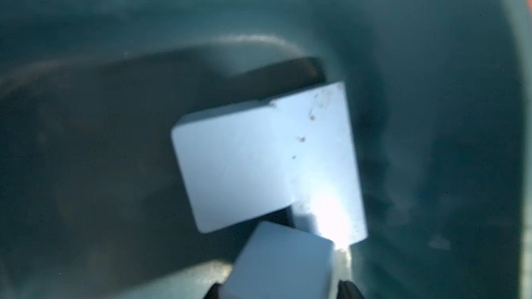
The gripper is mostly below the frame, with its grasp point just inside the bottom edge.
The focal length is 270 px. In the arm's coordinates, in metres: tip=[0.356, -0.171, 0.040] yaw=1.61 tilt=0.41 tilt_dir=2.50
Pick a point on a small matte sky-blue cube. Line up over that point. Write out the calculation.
Small matte sky-blue cube: pixel (275, 294)
Spot straight below the gripper: (278, 292)
Offset right in the picture ~ -0.007 m
Offset up in the picture ~ 0.012 m
Picture right, in the arm's axes = (cos(yaw), sin(yaw)) = (cos(1.61), sin(1.61)) = (-0.039, 0.999)
Picture up, in the arm's axes = (-sin(yaw), cos(yaw)) = (-0.999, -0.039)
Move = offset right * picture right + offset up * picture up = -0.007 * (-0.039, 0.999) + 0.012 * (-0.999, -0.039) = (-0.012, -0.007) m
Goal = tip + move = (0.356, -0.171) + (-0.012, -0.007) = (0.344, -0.178) m
Distance to move = sqrt((-0.012)**2 + (-0.007)**2) = 0.014 m
Lined up before the move (within 0.02 m)? 0.014 < 0.02, so yes
